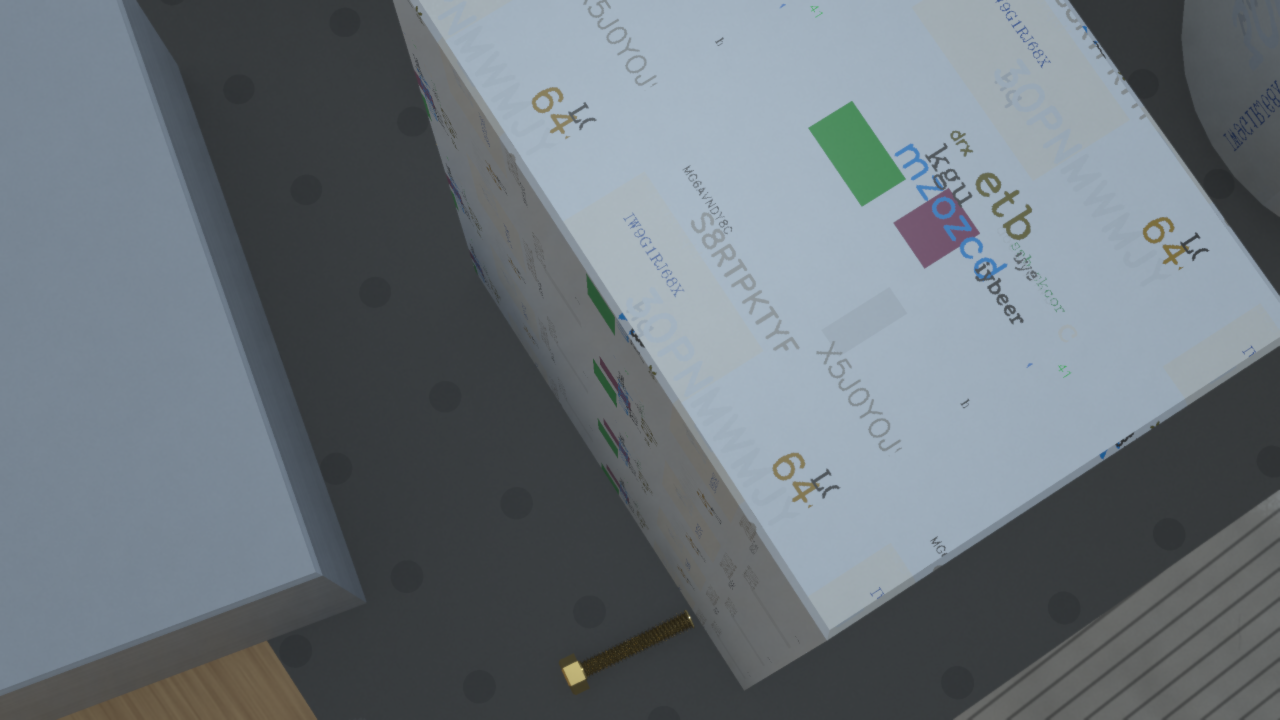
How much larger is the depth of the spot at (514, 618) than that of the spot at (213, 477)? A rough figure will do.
I'd say 56 mm.
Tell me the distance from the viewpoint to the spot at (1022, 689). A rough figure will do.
Somewhere near 1048 mm.
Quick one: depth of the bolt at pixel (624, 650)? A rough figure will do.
Estimated at 386 mm.
